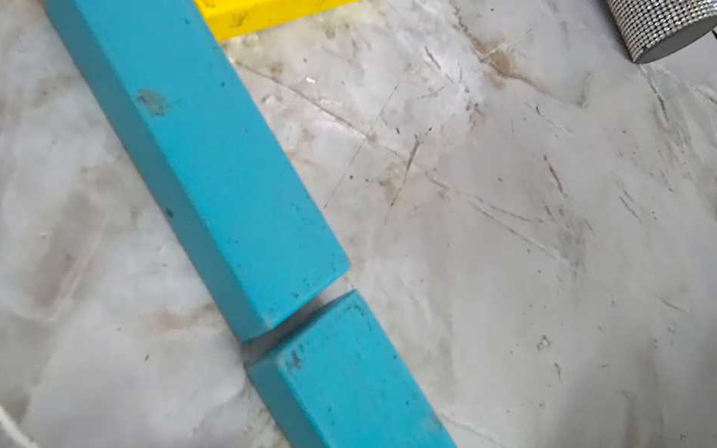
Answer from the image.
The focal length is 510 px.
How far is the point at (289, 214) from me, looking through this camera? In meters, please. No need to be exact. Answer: 0.11
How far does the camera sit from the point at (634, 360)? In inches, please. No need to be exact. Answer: 8
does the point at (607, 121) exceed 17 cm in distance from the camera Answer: Yes
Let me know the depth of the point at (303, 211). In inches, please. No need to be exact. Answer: 5
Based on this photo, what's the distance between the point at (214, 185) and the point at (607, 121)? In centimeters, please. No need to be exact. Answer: 22
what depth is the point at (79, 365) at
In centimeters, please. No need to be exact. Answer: 9
